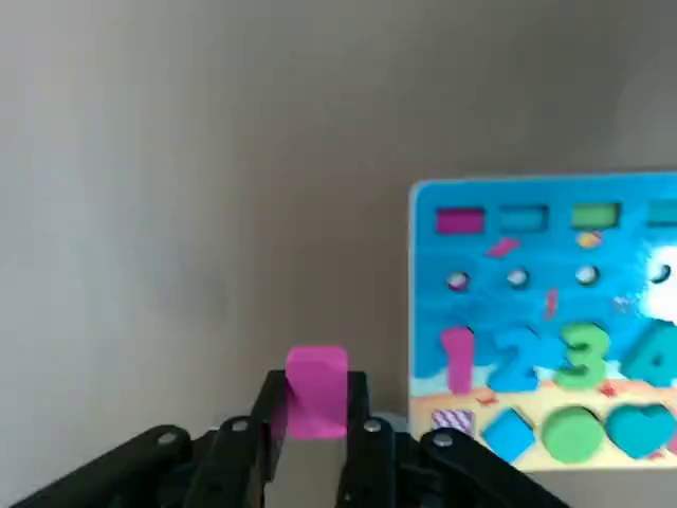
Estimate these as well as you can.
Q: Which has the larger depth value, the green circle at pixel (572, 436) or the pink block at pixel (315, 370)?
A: green circle
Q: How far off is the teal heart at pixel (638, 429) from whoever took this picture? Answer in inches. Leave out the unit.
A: 9.4
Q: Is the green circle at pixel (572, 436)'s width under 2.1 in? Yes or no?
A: yes
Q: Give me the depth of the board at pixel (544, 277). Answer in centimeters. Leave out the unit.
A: 22.4
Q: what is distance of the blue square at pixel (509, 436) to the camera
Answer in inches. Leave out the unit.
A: 9.5
